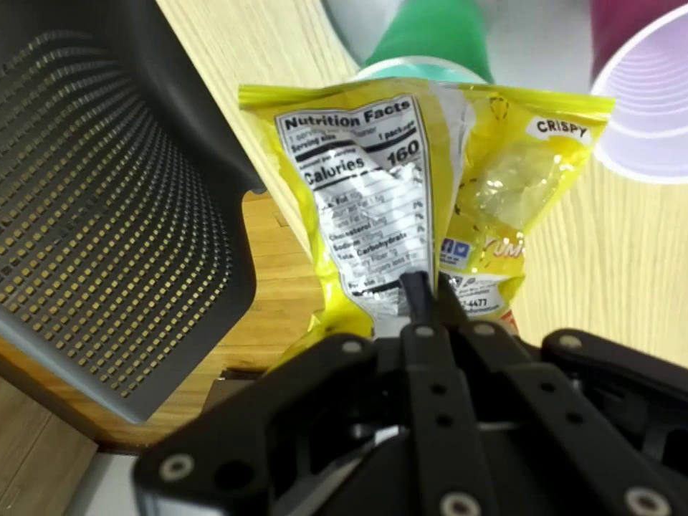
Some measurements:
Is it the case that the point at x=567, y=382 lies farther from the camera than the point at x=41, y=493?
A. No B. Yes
A.
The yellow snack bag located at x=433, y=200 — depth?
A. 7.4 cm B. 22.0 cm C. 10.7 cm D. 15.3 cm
D.
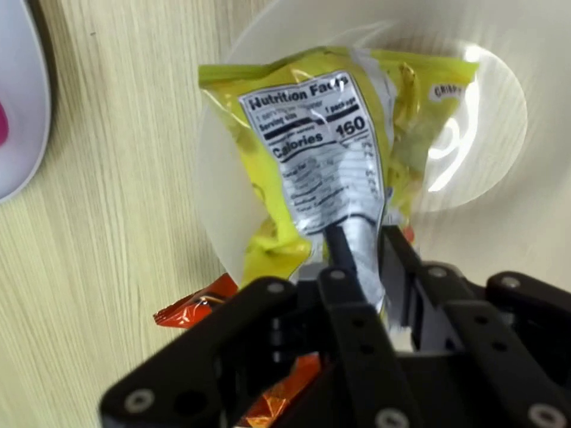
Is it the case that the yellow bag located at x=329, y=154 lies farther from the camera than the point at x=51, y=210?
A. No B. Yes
A.
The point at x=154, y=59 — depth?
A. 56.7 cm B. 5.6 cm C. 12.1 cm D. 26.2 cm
D.
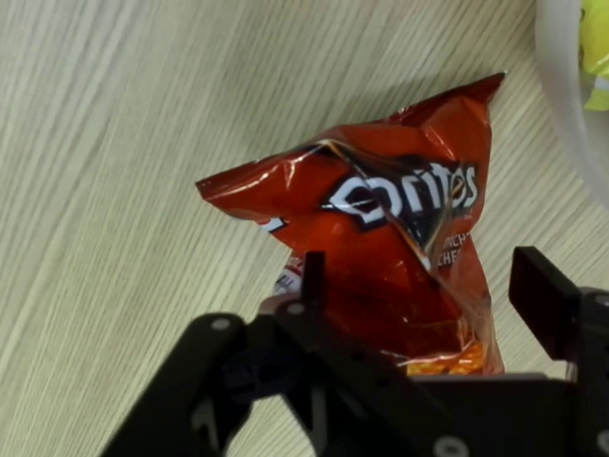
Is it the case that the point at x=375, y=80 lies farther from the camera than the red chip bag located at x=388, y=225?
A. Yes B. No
A.
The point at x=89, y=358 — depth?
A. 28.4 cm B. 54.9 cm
A.
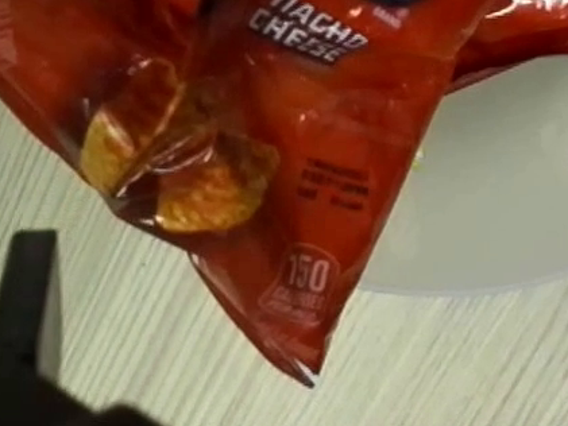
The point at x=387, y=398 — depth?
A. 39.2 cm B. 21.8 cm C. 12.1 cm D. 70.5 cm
A.
